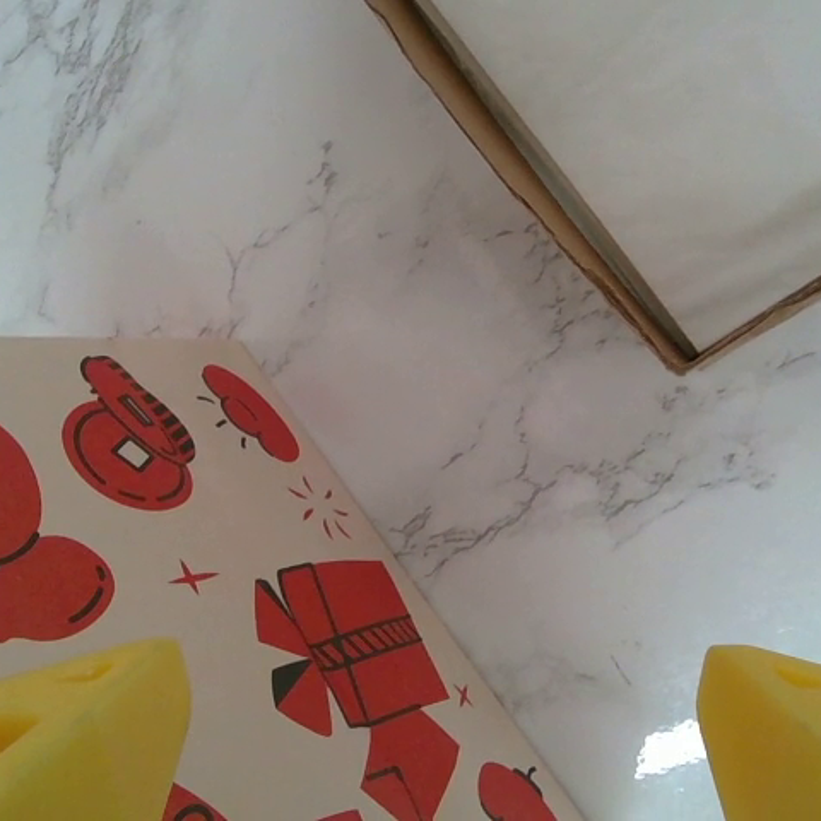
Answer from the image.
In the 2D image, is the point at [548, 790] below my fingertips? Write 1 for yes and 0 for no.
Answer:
1
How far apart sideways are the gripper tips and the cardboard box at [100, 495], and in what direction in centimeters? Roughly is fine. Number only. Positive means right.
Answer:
-8
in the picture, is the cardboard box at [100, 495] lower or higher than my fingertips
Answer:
higher
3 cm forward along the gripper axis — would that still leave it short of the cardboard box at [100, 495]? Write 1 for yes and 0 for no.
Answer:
1
